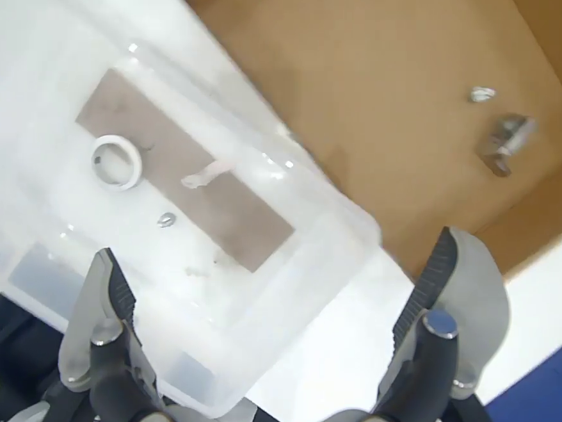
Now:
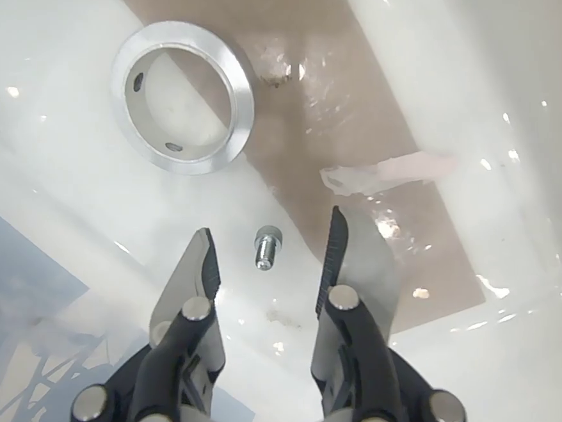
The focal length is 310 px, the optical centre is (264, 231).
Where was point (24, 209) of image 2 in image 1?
[52, 234]
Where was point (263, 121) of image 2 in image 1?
[147, 163]
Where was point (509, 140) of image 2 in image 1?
[249, 146]
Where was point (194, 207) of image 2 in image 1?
[131, 212]
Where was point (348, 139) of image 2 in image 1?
[185, 163]
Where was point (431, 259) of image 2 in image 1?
[250, 212]
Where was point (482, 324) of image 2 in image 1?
[304, 248]
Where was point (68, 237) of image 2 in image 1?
[74, 246]
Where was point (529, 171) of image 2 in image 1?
[266, 156]
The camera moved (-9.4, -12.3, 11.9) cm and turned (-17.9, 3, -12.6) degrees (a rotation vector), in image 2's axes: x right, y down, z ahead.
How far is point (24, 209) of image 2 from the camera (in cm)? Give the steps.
Same point in image 1: (52, 234)
Lens distortion: too large to triangulate
Depth ≈ 14.7 cm
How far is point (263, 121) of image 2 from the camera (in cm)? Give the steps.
Same point in image 1: (147, 163)
Lens distortion: small
With the camera's turn undone = (147, 163) rotated by (17.9, -3, 12.6) degrees = (142, 16)
Parallax in x = 142 - 263 = -121 px
Pixels from centre = 142 - 264 = -122 px
Depth = (focal length * move right - pixels from centre * move ahead) / parallax = (310 * (-9.4) - (-122) * 11.9) / (-121) = (-2914 - (-1451.8)) / (-121) = -1462.2 / (-121) = 12.1 cm
